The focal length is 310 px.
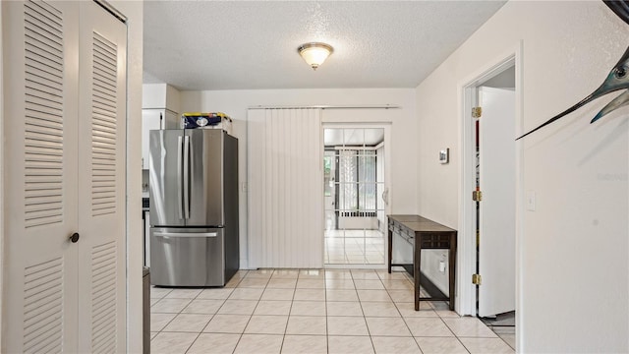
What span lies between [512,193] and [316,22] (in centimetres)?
223

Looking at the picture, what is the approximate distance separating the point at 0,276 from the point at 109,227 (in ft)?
1.75

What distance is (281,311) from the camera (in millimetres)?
2926

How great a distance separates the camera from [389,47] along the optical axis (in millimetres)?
2867

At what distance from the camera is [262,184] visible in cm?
420

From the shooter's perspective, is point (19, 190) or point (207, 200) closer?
point (19, 190)

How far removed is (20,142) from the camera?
1.09 metres

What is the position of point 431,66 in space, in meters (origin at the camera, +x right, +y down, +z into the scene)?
(1.27, -1.20, 3.36)

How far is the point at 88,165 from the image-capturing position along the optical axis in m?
1.39

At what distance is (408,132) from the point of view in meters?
4.20

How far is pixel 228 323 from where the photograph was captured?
2.70 metres

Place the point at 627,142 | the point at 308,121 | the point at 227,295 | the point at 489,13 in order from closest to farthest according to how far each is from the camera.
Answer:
the point at 627,142
the point at 489,13
the point at 227,295
the point at 308,121

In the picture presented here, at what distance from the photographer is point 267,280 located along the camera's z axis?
3.81 m

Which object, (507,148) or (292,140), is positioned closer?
(507,148)

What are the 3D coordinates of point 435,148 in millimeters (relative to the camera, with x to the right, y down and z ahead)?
(1358, -313, 3471)

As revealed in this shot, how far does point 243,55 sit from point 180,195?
166 cm

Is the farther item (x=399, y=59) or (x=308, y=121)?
(x=308, y=121)

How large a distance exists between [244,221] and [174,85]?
201 centimetres

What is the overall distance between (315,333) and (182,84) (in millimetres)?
3338

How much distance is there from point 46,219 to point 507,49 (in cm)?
271

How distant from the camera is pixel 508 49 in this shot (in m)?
2.09

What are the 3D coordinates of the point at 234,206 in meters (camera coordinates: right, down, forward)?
(-1.03, 0.38, 3.97)

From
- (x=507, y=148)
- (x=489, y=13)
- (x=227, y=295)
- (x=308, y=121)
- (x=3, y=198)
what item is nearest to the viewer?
(x=3, y=198)
